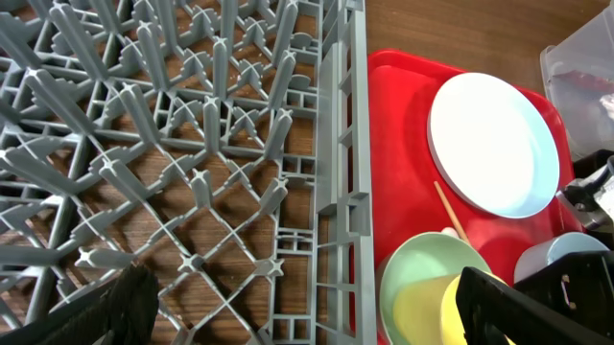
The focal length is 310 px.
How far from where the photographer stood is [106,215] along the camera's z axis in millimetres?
231

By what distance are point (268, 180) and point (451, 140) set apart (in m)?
0.226

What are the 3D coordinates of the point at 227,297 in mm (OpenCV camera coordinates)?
(-67, 104, 259)

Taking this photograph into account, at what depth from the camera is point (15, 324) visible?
20.9 centimetres

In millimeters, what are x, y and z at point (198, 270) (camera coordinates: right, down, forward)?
(-87, 77, 246)

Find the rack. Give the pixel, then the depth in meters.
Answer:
(192, 144), 0.275 meters

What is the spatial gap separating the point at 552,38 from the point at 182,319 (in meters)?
0.645

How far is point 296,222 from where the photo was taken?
0.294 m

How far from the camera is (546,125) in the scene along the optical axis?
15.49 inches

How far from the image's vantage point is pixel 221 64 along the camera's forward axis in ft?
0.791

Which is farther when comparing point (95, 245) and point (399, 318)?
point (399, 318)

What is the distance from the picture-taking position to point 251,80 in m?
0.304

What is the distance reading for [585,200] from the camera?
254 millimetres

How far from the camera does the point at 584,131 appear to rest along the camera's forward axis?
15.84 inches

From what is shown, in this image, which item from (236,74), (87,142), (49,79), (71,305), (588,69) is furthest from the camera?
(588,69)

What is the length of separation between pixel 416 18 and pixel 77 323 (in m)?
0.481

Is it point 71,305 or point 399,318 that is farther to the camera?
point 399,318

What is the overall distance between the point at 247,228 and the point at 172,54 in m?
0.188
